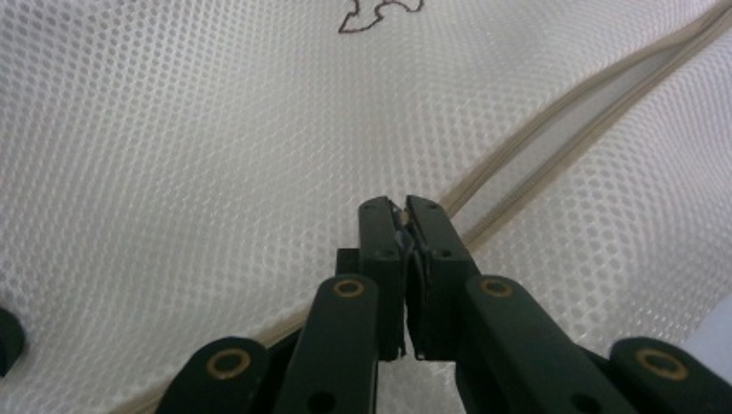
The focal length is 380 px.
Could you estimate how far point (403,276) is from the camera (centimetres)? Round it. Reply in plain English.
The distance between the lens and point (403,276) is 8 centimetres.

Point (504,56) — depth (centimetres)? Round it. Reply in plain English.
The range from the camera to point (504,56) is 16 centimetres.

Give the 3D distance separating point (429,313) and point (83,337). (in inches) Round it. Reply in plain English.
Between point (429,313) and point (83,337), the distance is 4 inches.

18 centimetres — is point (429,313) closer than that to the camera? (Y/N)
Y

